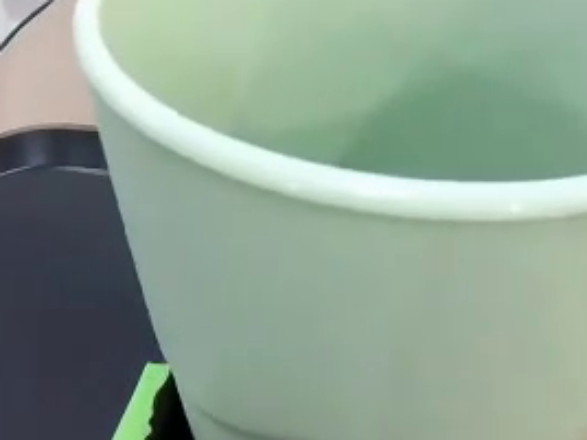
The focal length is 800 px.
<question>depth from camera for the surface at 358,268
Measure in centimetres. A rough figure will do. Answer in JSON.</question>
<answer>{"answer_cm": 8}</answer>
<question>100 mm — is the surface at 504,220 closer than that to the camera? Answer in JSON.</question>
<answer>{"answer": true}</answer>
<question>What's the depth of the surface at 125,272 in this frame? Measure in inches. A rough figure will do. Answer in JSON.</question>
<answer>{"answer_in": 12}</answer>
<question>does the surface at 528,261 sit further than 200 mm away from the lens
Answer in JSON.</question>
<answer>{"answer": false}</answer>
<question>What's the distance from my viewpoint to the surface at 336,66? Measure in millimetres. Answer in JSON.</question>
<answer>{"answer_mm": 143}</answer>
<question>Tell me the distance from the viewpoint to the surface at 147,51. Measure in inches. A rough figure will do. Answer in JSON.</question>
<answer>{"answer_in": 5}</answer>
